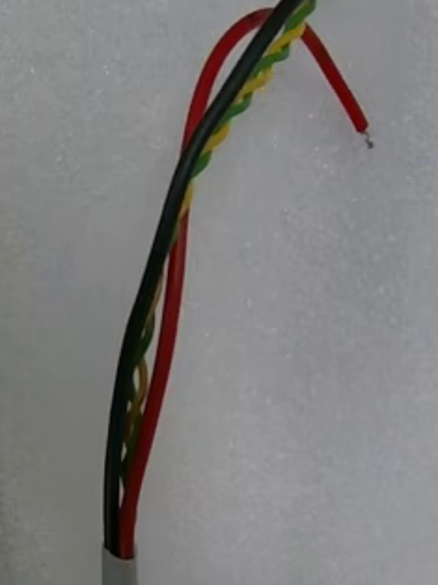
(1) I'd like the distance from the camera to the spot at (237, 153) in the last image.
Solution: The camera is 11.5 cm from the spot at (237, 153) in the last image.
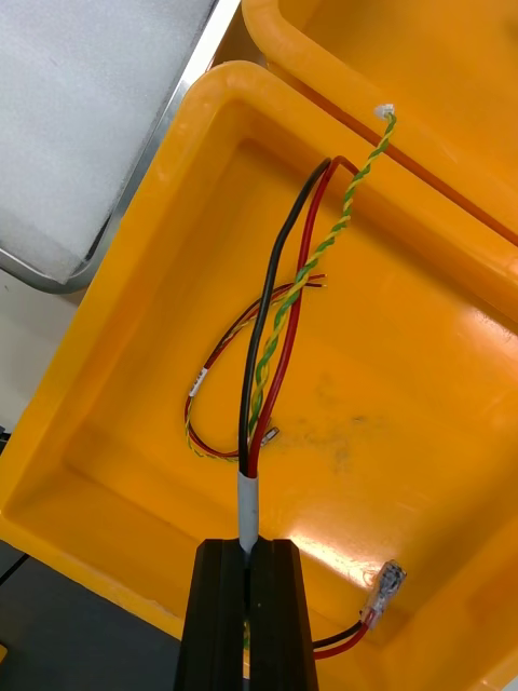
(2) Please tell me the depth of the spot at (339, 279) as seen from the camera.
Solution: It's about 26.6 cm away.
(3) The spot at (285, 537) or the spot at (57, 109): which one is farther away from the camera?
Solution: I think the spot at (285, 537).
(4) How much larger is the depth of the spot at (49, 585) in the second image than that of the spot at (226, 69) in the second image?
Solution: It's 112.4 cm farther away.
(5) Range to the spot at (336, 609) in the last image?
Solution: 33.9 cm, roughly.
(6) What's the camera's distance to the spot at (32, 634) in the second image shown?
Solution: Its depth is about 137.0 cm.
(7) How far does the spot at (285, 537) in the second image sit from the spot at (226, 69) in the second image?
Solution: About 30.4 cm, straight-line.
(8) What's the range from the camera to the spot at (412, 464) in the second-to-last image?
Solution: The camera is 12.9 cm from the spot at (412, 464) in the second-to-last image.
